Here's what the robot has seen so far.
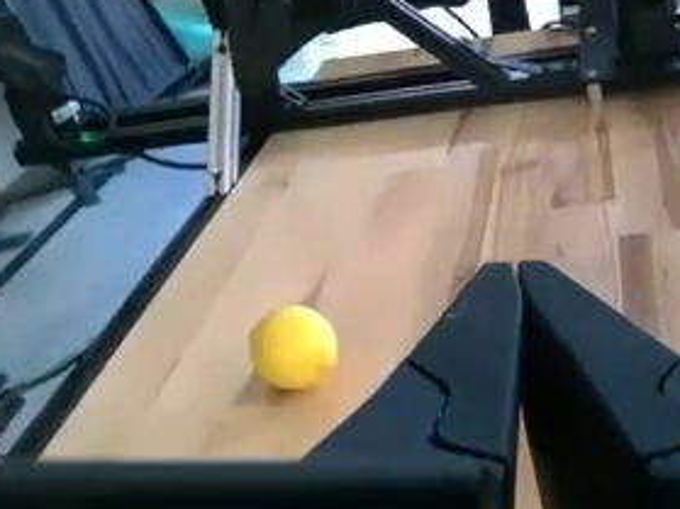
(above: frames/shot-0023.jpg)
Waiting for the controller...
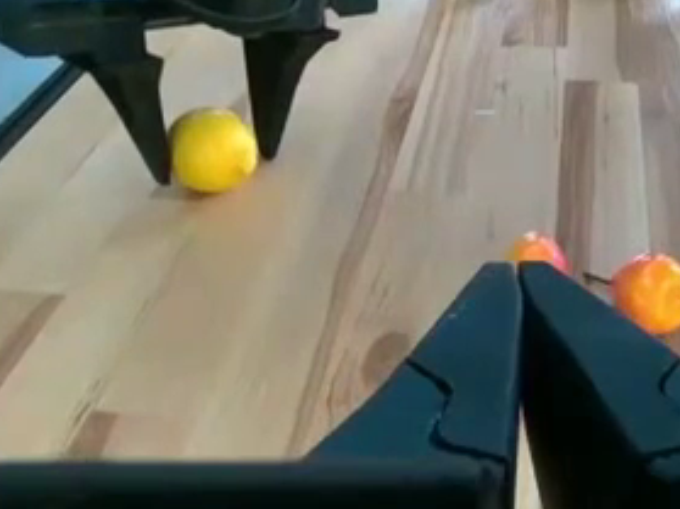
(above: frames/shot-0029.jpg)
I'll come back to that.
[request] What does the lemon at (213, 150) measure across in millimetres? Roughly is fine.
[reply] 42
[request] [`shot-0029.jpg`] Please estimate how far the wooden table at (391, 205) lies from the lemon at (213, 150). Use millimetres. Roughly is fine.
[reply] 93
